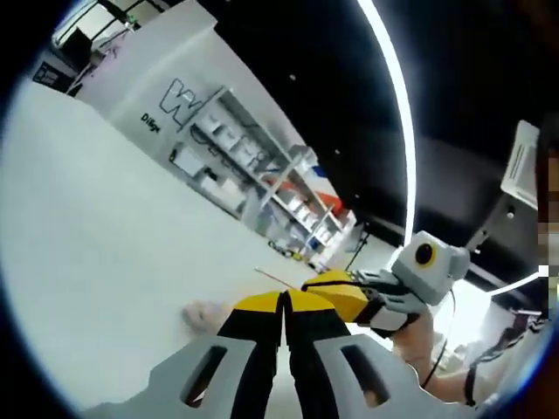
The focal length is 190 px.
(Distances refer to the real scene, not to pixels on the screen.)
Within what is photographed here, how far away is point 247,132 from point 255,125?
333 mm

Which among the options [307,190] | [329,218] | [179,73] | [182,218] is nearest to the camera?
[182,218]

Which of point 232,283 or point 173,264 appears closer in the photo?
point 173,264

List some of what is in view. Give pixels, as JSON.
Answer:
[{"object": "white table", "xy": [105, 227]}]

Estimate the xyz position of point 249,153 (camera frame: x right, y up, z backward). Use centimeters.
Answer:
(-51.8, 86.3, -268.0)

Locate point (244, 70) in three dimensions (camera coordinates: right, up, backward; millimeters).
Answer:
(-659, 2328, -2392)

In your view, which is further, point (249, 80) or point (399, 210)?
point (399, 210)

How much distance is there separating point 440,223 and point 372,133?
2481mm

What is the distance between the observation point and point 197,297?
207 millimetres

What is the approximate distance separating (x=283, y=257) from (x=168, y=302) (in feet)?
3.332

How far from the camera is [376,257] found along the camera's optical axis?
484.5cm

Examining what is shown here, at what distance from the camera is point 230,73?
2273mm

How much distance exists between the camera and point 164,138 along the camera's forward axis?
6.653 ft

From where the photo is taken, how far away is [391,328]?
0.452 ft

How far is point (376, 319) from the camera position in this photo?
134mm

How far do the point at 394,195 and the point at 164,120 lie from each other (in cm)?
455.8

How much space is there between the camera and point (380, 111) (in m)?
2.238

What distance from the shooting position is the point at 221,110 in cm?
240.5
